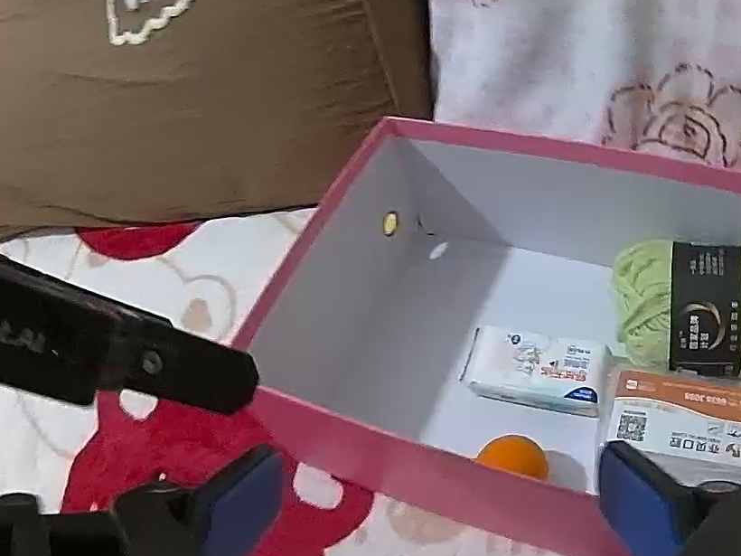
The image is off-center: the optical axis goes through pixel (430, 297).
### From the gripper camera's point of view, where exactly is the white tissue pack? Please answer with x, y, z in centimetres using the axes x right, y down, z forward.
(5.8, 3.7, 39.2)

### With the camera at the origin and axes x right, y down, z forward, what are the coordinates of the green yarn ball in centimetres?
(14.9, 0.1, 34.4)

